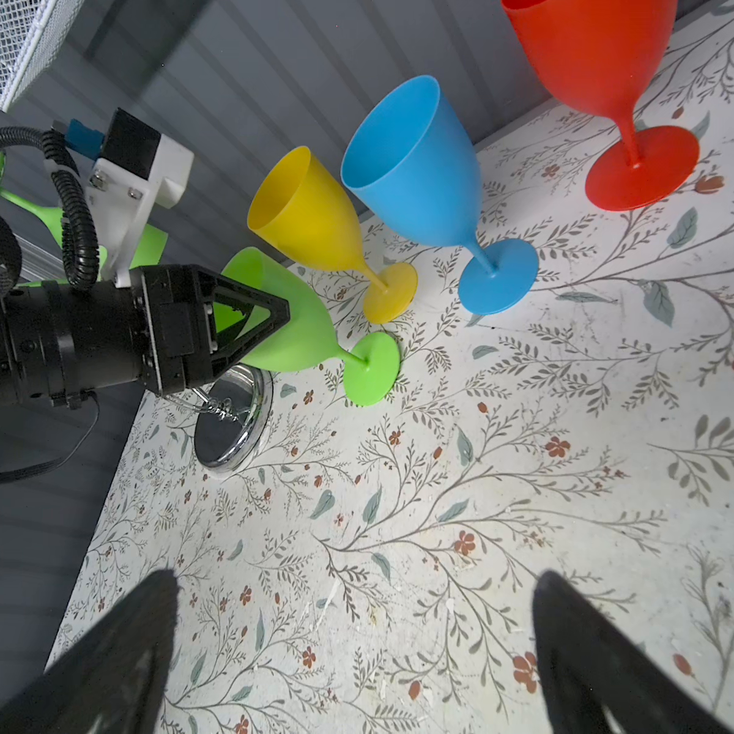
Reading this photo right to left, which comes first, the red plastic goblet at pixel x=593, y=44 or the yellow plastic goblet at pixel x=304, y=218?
the red plastic goblet

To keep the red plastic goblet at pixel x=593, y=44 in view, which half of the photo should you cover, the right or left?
left

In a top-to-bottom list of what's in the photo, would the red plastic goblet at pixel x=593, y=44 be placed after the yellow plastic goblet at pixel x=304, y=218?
no

